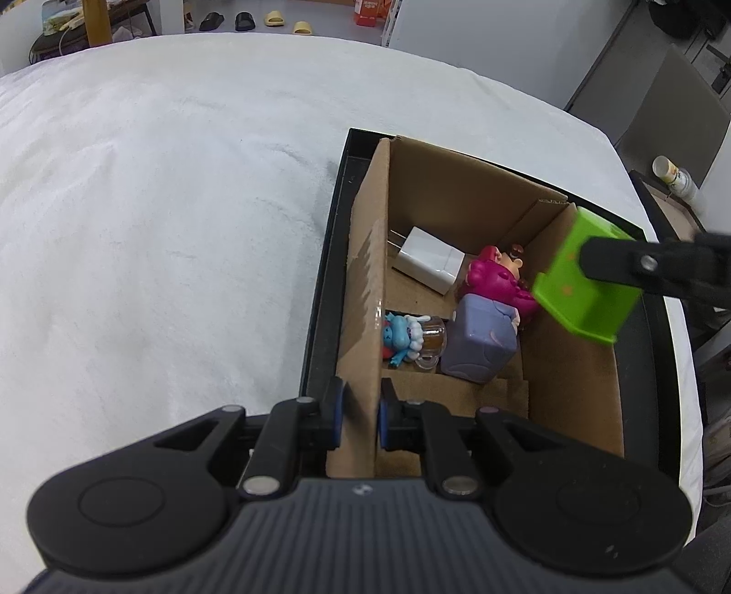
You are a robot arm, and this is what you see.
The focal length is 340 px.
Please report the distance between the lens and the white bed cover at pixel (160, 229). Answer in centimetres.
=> 25.3 cm
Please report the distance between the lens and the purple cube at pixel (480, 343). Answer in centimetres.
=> 20.0 cm
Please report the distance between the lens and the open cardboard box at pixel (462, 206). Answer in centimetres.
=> 23.9 cm
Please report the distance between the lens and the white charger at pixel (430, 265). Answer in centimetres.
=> 24.5 cm
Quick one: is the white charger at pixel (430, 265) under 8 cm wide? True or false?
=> true
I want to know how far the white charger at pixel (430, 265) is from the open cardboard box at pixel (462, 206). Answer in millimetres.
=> 51 mm
